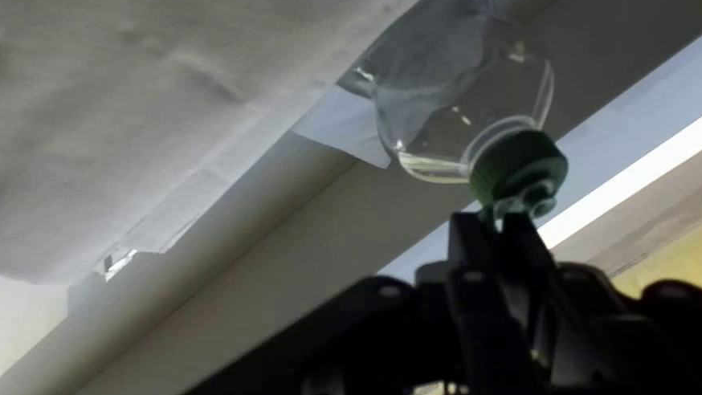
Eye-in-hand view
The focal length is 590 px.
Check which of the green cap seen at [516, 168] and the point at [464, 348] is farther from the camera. The green cap seen at [516, 168] is further away.
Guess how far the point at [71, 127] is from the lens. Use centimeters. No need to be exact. The depth is 17 centimeters.
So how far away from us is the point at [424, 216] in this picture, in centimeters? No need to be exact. I'd say 45 centimeters.
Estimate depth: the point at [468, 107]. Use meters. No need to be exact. 0.20 meters.
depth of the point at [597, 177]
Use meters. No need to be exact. Approximately 0.46 meters.
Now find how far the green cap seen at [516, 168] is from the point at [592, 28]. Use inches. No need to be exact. Looks like 11 inches.
